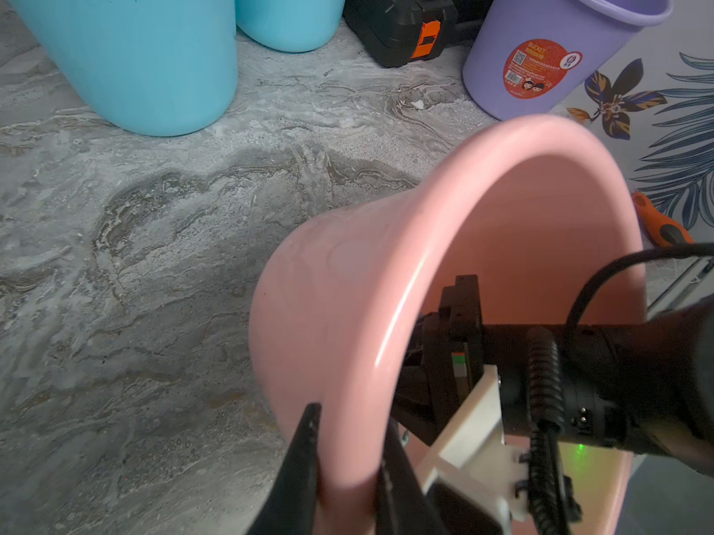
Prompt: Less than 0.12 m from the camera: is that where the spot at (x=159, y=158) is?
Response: No

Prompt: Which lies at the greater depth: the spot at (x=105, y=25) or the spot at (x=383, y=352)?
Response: The spot at (x=105, y=25)

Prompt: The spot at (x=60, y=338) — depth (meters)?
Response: 0.234 m

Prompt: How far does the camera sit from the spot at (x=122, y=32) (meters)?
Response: 0.210 m

